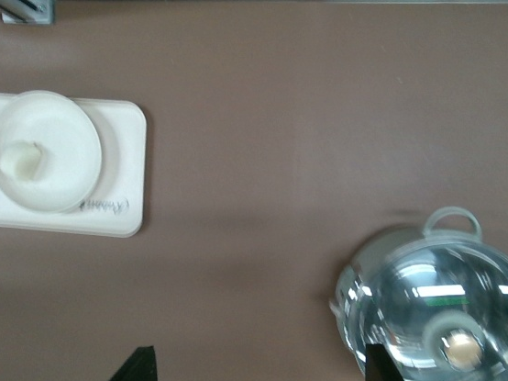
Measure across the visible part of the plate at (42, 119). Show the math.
Actual size ≈ 19.9 cm
Edges: (45, 92), (45, 211)
Size in pixels = 211 - 92 = 119 px
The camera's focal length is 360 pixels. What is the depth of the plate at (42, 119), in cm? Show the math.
Depth = focal length · actual size / size in pixels = 360 · 19.9 / 119 = 60.2 cm
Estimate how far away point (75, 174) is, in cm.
60.0
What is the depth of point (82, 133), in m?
0.592
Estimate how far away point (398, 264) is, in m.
0.457
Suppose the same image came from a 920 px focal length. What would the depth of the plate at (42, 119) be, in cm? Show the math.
Depth = focal length · actual size / size in pixels = 920 · 19.9 / 119 = 153.8 cm
